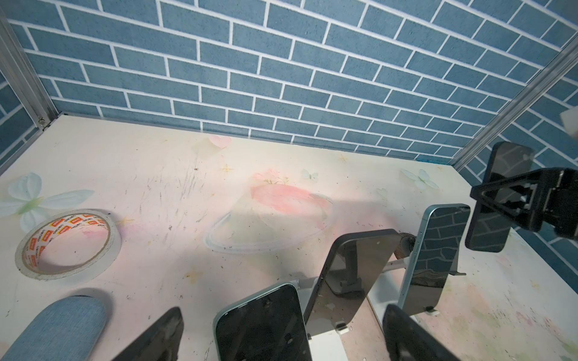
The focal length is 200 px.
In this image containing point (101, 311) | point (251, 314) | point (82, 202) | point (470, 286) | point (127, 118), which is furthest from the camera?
point (127, 118)

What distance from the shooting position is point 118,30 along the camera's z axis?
14.59 inches

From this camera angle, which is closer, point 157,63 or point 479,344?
point 479,344

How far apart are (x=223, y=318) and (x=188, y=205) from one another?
0.26 meters

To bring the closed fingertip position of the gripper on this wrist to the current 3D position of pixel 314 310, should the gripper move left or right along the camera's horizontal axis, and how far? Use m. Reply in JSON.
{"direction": "right", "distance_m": 0.034}

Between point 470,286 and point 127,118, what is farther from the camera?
point 127,118

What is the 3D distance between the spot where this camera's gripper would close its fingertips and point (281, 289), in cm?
7.3

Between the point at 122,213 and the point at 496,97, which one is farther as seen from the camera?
the point at 496,97

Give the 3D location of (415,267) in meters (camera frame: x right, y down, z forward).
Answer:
(0.163, 0.079, 0.244)

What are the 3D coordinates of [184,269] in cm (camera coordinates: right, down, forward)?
(-13.8, 9.6, 28.8)

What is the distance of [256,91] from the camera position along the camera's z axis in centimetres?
47.9

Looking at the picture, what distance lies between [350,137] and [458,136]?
0.39m

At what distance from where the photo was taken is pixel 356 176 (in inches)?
21.23

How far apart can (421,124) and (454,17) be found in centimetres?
24.8

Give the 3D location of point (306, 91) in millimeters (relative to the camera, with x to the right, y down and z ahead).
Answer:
(60, -242, 495)

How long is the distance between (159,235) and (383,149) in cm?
67.2

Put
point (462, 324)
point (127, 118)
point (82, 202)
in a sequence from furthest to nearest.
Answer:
point (127, 118) > point (462, 324) > point (82, 202)

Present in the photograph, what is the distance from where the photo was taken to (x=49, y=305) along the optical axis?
0.753 ft

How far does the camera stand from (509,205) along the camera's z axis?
0.27m

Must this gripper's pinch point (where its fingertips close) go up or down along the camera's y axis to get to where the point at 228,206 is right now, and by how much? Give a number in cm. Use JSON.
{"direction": "up", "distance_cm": 3.5}

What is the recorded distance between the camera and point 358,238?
0.17 m

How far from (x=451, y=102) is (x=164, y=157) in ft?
2.52

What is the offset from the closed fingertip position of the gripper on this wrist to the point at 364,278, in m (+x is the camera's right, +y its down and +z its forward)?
(0.085, 0.026, 0.111)

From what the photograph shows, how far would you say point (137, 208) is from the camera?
1.082 feet

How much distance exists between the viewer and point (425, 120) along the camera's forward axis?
61.2cm

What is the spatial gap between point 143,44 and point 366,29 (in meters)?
0.45

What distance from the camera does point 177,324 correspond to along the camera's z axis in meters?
0.09
